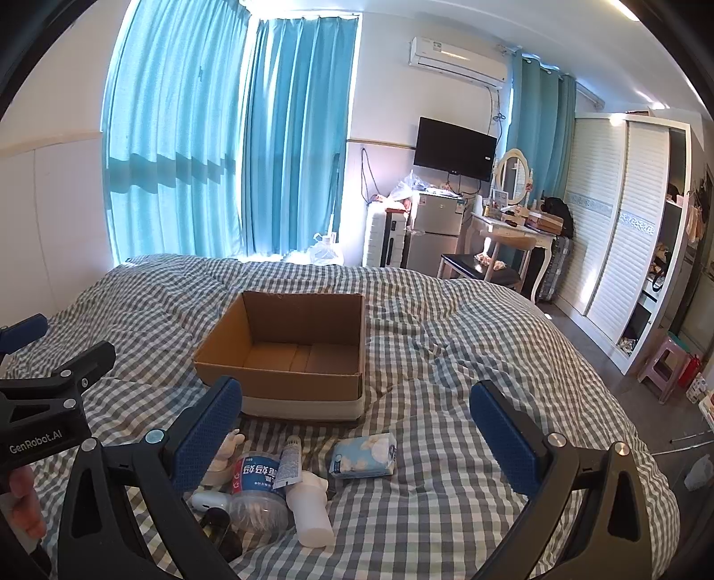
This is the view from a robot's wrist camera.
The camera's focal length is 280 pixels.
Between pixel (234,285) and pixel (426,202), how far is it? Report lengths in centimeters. 164.3
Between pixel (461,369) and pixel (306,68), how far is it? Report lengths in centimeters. 257.3
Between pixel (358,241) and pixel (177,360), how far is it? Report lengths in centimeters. 216.0
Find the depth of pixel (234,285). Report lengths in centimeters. 66.1
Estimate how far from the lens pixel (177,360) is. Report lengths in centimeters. 40.6
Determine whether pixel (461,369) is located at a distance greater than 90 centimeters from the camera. no
